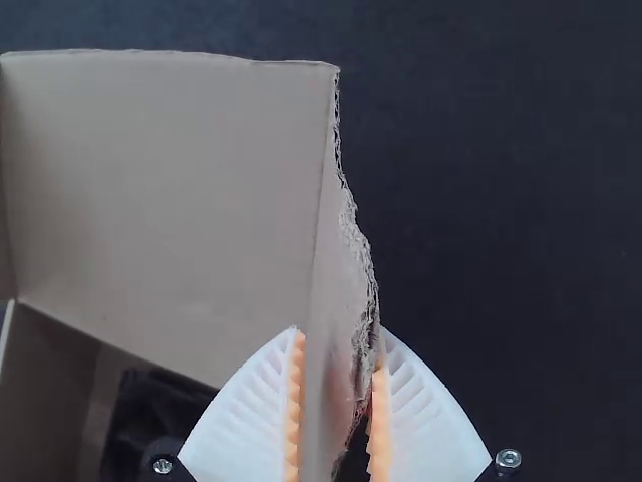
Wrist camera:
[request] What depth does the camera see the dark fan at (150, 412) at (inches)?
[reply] About 10.8 in.
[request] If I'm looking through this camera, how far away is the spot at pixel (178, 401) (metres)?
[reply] Looks like 0.271 m.
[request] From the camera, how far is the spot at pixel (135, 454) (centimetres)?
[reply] Depth: 27.0 cm.
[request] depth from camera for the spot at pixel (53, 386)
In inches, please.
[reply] It's about 10.9 in away.
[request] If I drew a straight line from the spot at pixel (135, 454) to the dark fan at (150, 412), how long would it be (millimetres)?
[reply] Estimated: 28 mm.
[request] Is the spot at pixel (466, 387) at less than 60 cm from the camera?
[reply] Yes.
